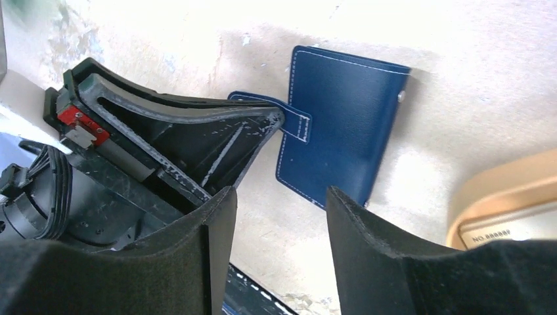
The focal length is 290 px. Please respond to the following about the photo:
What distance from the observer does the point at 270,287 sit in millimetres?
301

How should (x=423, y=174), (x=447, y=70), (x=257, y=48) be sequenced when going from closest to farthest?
(x=447, y=70), (x=423, y=174), (x=257, y=48)

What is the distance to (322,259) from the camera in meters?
0.254

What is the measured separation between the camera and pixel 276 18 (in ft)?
0.649

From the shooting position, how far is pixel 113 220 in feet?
0.496

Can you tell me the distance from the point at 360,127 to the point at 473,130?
0.213 ft

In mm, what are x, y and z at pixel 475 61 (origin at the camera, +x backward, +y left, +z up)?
(-155, -105, 56)

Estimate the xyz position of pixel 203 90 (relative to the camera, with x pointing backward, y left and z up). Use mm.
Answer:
(-250, 71, 63)

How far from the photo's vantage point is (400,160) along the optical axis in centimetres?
19.3

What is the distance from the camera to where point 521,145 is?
0.519 ft

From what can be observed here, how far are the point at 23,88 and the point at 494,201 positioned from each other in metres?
0.251

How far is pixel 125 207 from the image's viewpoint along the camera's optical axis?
0.150 meters

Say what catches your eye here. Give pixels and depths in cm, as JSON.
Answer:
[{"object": "orange oval tray", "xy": [499, 190], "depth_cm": 13.4}, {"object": "pale credit card", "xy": [506, 230], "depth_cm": 16.6}]

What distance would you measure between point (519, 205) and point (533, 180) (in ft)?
0.159

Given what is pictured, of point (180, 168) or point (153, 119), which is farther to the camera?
point (180, 168)

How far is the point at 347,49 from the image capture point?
18.4 cm

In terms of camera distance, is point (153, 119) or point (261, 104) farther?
point (261, 104)

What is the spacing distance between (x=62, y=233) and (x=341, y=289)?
0.451 ft
